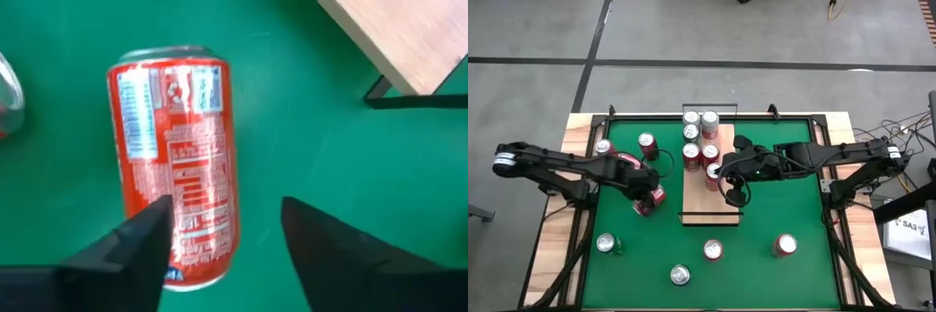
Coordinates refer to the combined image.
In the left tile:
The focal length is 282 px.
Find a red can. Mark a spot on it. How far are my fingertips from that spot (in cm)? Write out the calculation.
Where the fingertips would meet: at (228, 207), depth ≈ 11.0 cm
Red can: at (174, 165), depth ≈ 11.7 cm
Forward = object depth - fingertip depth = 11.7 - 11.0 = 0.7 cm
Right of the fingertips ≈ -2.2 cm
Down from the fingertips ≈ -1.6 cm
Distance = √(forward² + right² + down²) = √(0.7² + (-2.2)² + (-1.6)²) = 2.8 cm
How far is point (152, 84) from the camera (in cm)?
11.2
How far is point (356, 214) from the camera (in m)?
0.214
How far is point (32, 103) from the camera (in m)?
0.166
